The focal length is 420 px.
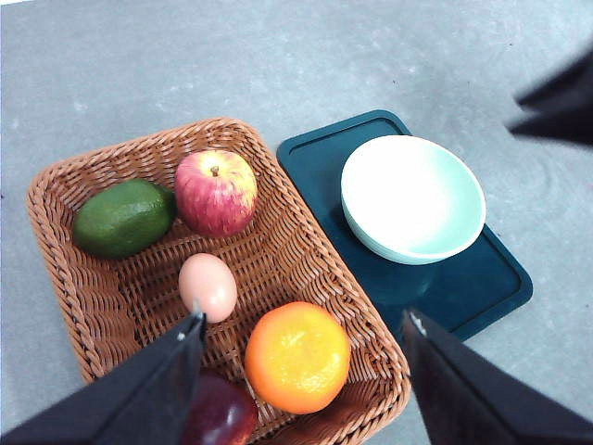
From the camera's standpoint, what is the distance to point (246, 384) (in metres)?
0.334

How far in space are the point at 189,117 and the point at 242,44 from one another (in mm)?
146

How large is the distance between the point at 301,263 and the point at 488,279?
0.646 feet

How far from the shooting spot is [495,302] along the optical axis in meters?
0.412

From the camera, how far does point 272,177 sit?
37.8 cm

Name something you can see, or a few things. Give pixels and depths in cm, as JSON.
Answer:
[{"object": "egg", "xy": [208, 286], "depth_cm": 32.7}, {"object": "dark red fruit", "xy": [220, 412], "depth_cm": 26.8}, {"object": "red-and-yellow apple", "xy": [215, 192], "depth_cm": 33.9}, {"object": "green avocado", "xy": [123, 218], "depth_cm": 33.6}]

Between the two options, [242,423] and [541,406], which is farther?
[242,423]

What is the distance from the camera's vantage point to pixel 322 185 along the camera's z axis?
458 millimetres

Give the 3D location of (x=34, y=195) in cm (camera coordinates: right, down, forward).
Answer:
(-21.5, -2.1, 33.2)

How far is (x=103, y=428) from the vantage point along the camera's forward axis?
7.2 centimetres

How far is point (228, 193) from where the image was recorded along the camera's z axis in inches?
13.50

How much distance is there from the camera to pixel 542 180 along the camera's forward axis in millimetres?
508

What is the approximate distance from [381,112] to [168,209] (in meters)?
0.291

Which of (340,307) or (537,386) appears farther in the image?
(537,386)

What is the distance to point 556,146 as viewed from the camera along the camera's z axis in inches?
21.32

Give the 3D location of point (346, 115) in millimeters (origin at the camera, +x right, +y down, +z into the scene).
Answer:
(47, -132, 520)

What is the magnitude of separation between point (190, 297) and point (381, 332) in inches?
5.85

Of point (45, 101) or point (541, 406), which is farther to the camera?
point (45, 101)
